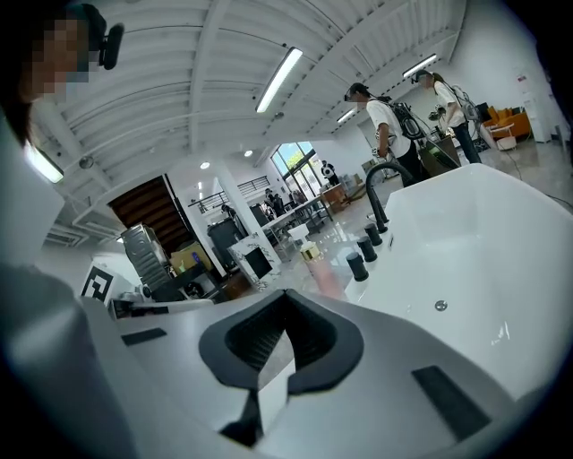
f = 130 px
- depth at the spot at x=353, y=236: 201 centimetres
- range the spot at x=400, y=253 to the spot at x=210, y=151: 311 centimetres
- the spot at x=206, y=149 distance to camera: 224 centimetres
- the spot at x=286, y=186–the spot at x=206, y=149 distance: 365 centimetres
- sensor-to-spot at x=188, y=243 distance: 267 centimetres
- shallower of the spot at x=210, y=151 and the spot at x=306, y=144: the spot at x=210, y=151
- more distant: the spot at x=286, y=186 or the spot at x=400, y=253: the spot at x=286, y=186
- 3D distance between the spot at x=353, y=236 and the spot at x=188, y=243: 338 centimetres
